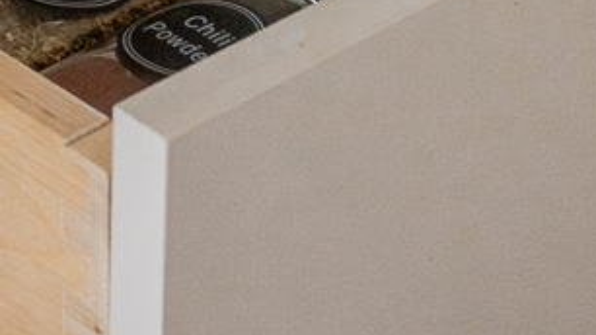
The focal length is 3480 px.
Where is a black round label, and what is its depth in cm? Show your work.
Pixel: (186, 34)
Opposite edges: (117, 51), (260, 18)
Size in the image = sqrt((260 - 117)^2 + (51 - 18)^2) = 147 px
Real size: about 3.8 cm
Depth = focal length * real size / size in the image = 3480 * 3.8 / 147 = 90.0 cm
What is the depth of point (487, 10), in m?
0.855
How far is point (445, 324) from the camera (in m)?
0.901
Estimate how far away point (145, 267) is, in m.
0.827
